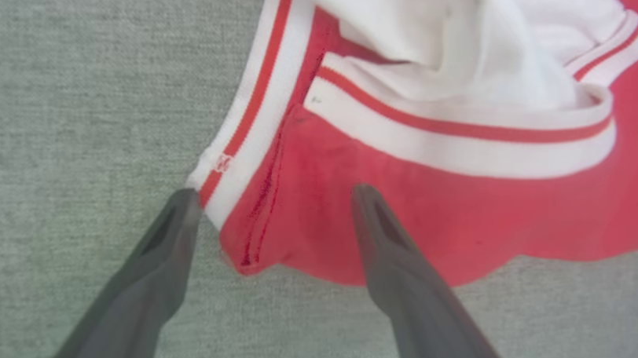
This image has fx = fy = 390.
the surface at (405, 199) camera range (m): 0.127
measured distance the surface at (320, 87) to the surface at (421, 85) (m): 0.030
camera-to-surface at (320, 87) distance (m): 0.118
distance from the surface at (248, 35) to the surface at (248, 206) (m): 0.052
the surface at (248, 35) distance to camera (m): 0.116
the surface at (421, 85) distance from lens (m): 0.114
measured depth of the surface at (321, 213) (m): 0.124
